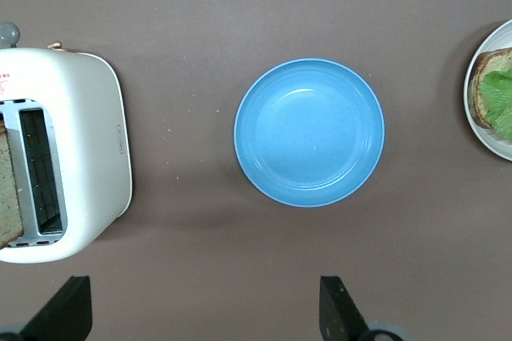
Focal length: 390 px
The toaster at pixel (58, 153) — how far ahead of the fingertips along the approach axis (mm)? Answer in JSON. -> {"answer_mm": 220}
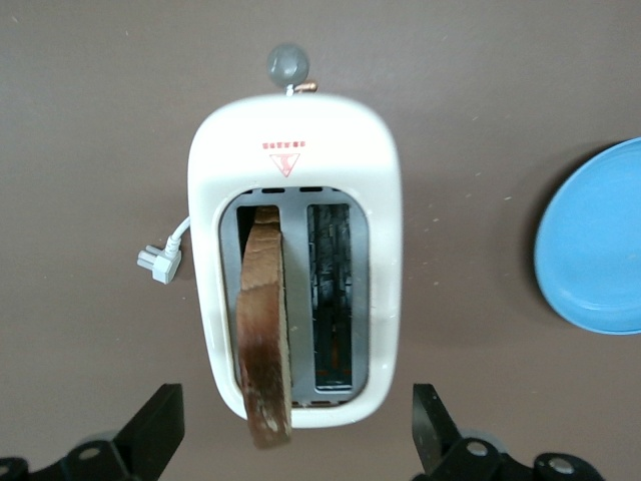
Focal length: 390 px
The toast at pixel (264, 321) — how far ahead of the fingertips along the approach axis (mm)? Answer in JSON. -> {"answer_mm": 13}
